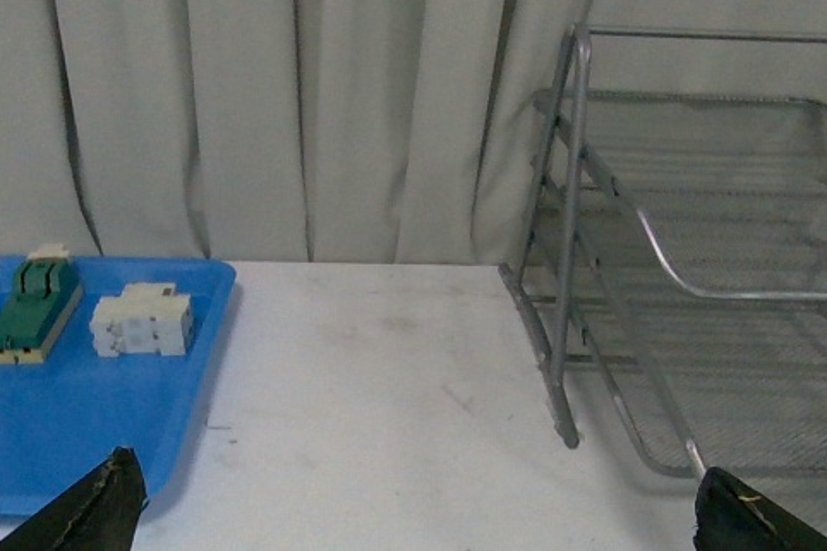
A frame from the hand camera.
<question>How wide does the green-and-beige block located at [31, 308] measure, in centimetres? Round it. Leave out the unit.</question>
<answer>5</answer>
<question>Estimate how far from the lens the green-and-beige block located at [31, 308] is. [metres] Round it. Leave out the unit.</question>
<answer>0.59</answer>
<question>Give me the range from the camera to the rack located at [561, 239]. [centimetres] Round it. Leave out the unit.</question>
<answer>51</answer>
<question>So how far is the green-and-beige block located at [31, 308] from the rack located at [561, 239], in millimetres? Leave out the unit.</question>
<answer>442</answer>
